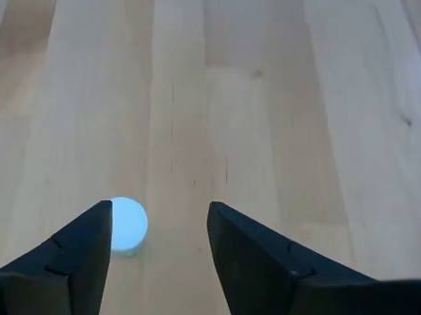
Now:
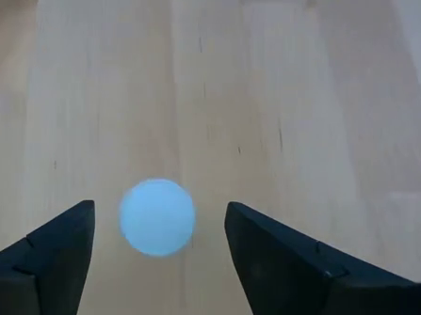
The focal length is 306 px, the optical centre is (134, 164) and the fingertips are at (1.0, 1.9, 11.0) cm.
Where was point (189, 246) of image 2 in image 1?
[145, 257]
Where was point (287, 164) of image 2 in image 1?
[228, 195]
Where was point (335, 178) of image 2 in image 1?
[263, 209]
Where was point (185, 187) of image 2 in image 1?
[145, 207]
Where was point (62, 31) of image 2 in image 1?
[64, 71]
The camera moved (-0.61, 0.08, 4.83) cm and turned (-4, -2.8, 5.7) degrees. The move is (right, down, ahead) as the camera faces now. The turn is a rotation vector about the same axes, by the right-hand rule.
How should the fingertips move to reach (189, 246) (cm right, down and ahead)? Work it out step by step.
Same point in image 1: (145, 257)
Lens distortion: small
Without the rotation = (145, 257) rotated by (4, 2.8, -5.7) degrees = (168, 232)
Disparity in x = 168 - 189 = -21 px
Pixels from centre = 168 - 134 = 34 px
Depth = (focal length * move right - pixels from centre * move ahead) / disparity = (306 * (-0.61) - 34 * 4.83) / (-21) = (-186.66 - 164.22) / (-21) = -350.88 / (-21) = 16.7 cm
Right of the camera = (x - centre x) * depth / focal length = (189 - 134) * 16.7 / 306 = 3.0 cm
Down from the camera = (y - centre y) * depth / focal length = (246 - 164) * 16.7 / 306 = 4.5 cm
Offset = (right, down, depth) - fingertips = (3.0, 4.5, 16.7) - (1.0, 1.9, 11.0) = (2.0, 2.6, 5.7) cm
Between the fingers? no
